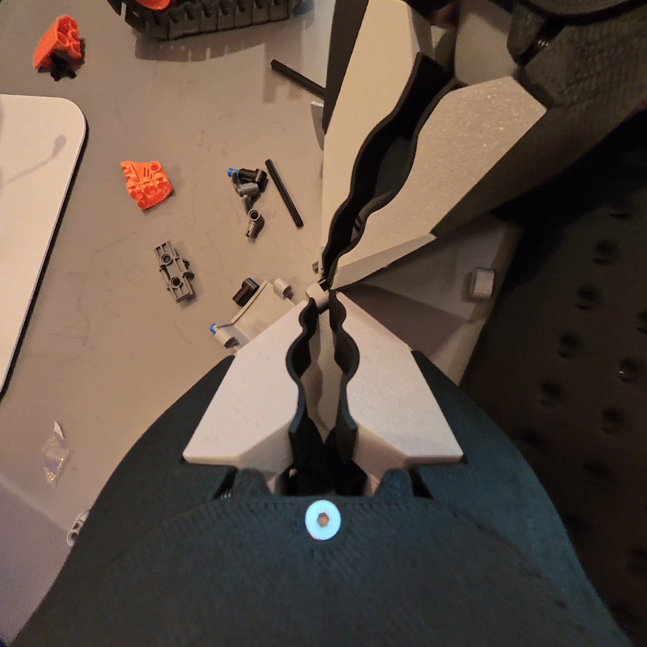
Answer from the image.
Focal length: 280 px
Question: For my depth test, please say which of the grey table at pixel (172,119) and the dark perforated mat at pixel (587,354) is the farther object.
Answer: the grey table

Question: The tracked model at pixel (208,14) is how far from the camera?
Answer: approximately 7.6 inches

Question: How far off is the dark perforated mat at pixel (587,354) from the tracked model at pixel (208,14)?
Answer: approximately 11.8 inches

